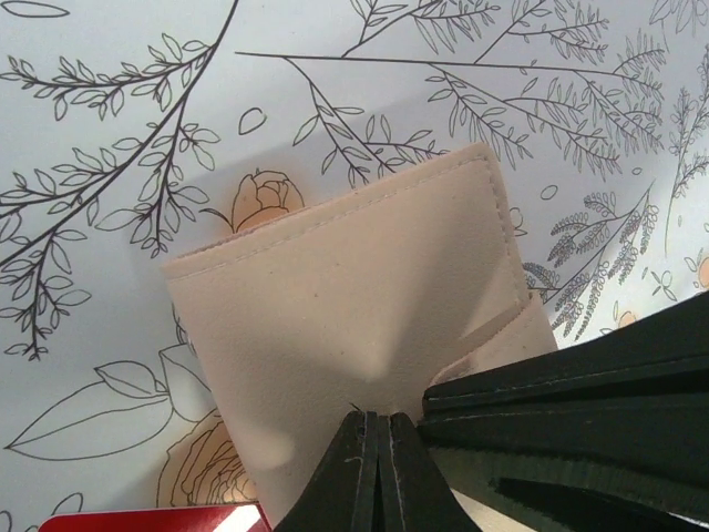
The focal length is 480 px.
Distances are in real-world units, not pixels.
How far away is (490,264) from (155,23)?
0.084 metres

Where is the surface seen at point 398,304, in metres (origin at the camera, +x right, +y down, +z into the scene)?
(0.009, 0.008, 0.098)

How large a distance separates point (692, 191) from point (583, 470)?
0.161 m

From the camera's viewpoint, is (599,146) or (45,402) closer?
(45,402)

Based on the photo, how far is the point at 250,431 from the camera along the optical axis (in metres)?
0.087

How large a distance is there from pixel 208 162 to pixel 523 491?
0.087 meters

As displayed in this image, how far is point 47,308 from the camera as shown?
83 millimetres

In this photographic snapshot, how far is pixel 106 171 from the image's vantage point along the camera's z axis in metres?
0.087

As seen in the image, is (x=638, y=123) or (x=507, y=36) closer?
(x=507, y=36)

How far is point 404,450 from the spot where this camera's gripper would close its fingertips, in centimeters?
2.3

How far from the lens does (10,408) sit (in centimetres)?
8.2

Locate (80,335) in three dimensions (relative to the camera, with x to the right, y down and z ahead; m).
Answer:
(-0.049, 0.012, 0.086)

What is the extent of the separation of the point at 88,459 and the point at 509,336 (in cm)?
9.0

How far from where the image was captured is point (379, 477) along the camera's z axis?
7.1 centimetres

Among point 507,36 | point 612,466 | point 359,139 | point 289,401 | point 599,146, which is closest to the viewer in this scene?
point 612,466

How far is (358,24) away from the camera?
0.110m

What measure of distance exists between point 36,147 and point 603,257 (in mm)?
157

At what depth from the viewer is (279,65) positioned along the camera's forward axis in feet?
0.332

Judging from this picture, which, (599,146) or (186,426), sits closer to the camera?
(186,426)

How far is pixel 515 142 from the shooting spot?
0.135m

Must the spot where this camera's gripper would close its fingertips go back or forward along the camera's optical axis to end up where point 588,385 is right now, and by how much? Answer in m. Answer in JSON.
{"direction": "back", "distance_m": 0.017}

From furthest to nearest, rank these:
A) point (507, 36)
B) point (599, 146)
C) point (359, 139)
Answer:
point (599, 146)
point (507, 36)
point (359, 139)

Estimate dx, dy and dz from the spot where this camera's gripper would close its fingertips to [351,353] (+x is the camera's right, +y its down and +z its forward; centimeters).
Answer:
(-0.5, -1.7, -0.2)

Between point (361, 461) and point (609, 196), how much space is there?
0.432 ft

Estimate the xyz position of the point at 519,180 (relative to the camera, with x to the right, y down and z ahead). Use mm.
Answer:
(48, -25, 137)

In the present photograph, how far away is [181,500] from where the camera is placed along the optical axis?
95 millimetres

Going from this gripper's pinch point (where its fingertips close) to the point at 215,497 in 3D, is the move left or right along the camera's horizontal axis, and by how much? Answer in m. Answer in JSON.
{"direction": "left", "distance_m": 0.033}
